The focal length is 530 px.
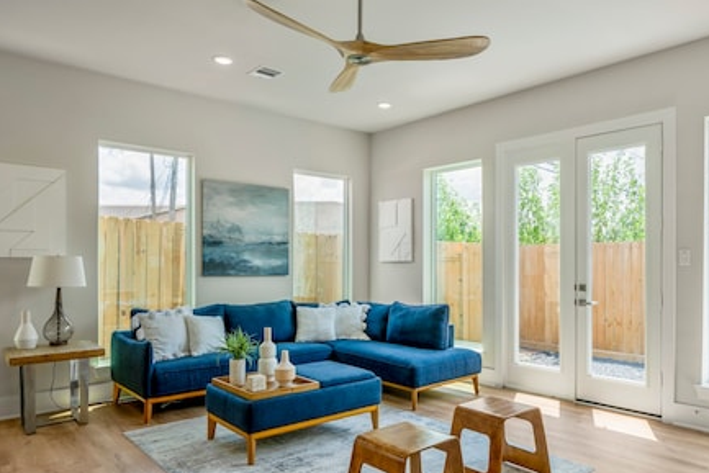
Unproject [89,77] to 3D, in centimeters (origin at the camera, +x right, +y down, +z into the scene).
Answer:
(-229, -138, 491)

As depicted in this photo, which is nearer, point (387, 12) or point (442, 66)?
point (387, 12)

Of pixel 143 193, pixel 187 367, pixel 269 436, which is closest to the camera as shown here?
pixel 269 436

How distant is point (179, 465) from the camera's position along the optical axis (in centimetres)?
328

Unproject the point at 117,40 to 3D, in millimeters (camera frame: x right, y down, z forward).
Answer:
(-1747, -1455, 4182)

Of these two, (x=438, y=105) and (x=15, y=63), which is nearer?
(x=15, y=63)

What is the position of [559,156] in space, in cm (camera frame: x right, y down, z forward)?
(189, -73, 473)

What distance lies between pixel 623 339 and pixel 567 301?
57cm

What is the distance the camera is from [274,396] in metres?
3.38

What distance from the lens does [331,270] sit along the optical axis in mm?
6530

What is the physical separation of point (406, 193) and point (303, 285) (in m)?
1.64

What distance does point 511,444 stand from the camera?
342 centimetres

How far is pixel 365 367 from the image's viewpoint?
4.89 meters

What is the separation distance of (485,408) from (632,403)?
6.27ft

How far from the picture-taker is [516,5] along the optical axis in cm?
339

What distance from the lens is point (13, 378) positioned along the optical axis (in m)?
4.46

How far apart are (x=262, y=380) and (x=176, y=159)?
2870 millimetres

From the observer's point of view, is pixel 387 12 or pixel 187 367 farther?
pixel 187 367

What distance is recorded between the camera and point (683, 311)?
150 inches

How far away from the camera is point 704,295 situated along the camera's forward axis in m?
3.71

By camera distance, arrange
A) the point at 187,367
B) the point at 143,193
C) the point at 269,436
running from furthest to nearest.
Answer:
1. the point at 143,193
2. the point at 187,367
3. the point at 269,436

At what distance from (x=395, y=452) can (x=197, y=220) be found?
12.4ft

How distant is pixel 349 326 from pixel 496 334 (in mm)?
1530
